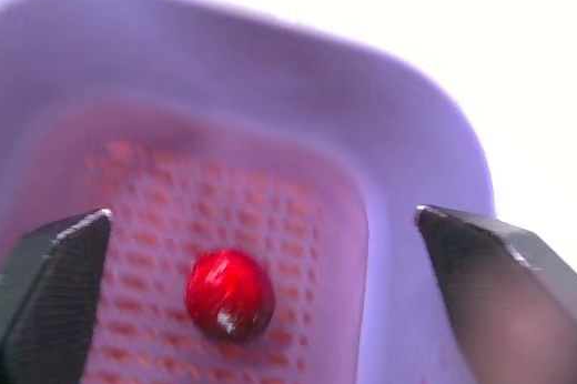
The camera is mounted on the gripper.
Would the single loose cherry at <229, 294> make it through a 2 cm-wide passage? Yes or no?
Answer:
No.
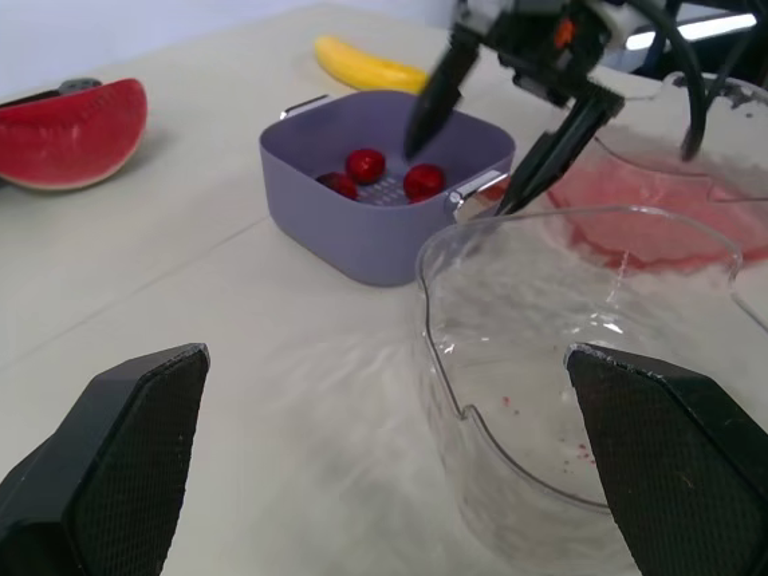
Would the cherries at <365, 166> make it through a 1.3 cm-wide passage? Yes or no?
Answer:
No.
